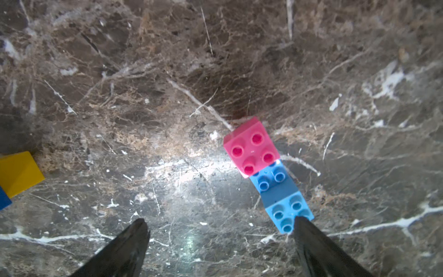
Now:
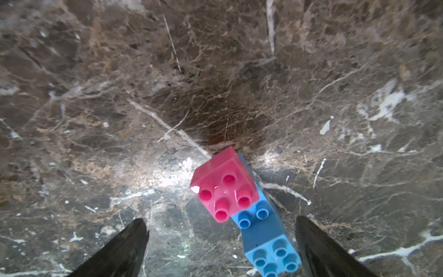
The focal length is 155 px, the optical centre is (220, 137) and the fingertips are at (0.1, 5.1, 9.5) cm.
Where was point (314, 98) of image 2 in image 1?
[325, 78]
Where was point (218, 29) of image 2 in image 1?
[246, 18]
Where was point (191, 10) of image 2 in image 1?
[224, 2]
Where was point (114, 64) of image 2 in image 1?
[157, 48]
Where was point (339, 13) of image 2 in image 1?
[348, 4]
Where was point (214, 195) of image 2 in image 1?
[244, 152]
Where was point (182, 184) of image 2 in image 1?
[208, 154]
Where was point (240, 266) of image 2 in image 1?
[255, 234]
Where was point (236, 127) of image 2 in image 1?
[257, 104]
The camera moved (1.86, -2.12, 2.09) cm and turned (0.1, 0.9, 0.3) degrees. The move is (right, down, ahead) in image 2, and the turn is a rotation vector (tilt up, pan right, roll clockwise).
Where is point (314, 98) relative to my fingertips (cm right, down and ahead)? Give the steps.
Same point in image 1: (325, 78)
Lens distortion: small, but non-square pixels can throw off triangulation
Depth ≈ 11.5 cm
Right of the camera ≈ 6.9 cm
Down from the camera ≈ -2.7 cm
Offset = (right, down, depth) − fingertips = (6.9, -2.7, 11.5) − (0.1, 5.1, 9.5) = (6.8, -7.8, 2.0) cm
Would the fingertips close on that exact spot? no
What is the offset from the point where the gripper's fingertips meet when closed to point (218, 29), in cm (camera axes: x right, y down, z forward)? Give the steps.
Same point in image 1: (246, 18)
Lens distortion: small
Without the rotation = (246, 18) rotated by (-0.1, -0.9, -0.3) degrees = (243, 19)
Disparity in x = 243 − 218 = 25 px
Pixels from centre = 243 − 220 = 23 px
Depth = (focal length × move right − pixels from centre × move ahead) ÷ disparity = (155 × 1.86 − 23 × 2.09) ÷ 25 = (288.3 − 48.07) ÷ 25 = 240.23 ÷ 25 = 9.6 cm
Right of the camera ≈ -0.1 cm
Down from the camera ≈ -6.2 cm
Offset = (right, down, depth) − fingertips = (-0.1, -6.2, 9.6) − (0.1, 5.1, 9.5) = (-0.2, -11.3, 0.1) cm
Would the fingertips close on that exact spot? no
